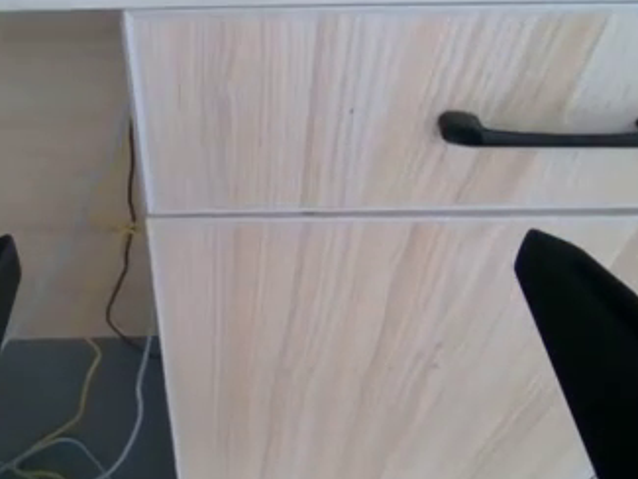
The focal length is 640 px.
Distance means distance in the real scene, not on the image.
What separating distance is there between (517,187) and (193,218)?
209mm

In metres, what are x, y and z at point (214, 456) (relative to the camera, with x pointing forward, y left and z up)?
(0.638, 0.106, -0.220)

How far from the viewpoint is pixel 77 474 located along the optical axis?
1058mm

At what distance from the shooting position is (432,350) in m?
0.574

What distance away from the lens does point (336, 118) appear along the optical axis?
14.52 inches

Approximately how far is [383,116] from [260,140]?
70 millimetres

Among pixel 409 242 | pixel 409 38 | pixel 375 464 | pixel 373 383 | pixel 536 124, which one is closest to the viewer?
pixel 409 38

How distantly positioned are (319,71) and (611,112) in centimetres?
17.6

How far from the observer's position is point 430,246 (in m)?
0.476

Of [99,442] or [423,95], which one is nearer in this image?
[423,95]

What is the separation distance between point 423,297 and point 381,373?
0.103 meters

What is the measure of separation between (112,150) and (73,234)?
193 millimetres

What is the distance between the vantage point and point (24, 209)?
0.980 metres

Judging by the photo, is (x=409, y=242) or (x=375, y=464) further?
(x=375, y=464)

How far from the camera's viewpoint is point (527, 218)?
1.528 ft

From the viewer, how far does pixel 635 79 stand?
1.258 ft

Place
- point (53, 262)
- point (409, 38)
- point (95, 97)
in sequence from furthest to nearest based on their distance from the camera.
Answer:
point (53, 262) > point (95, 97) > point (409, 38)

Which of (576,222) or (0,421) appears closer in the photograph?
(576,222)

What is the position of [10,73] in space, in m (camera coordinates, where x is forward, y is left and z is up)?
(0.816, 0.405, 0.220)

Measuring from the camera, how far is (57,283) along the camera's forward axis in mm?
1114

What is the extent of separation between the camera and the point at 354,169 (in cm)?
40.3

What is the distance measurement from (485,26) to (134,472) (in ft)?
3.212

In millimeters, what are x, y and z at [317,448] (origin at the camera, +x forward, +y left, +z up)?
(670, 3, -218)
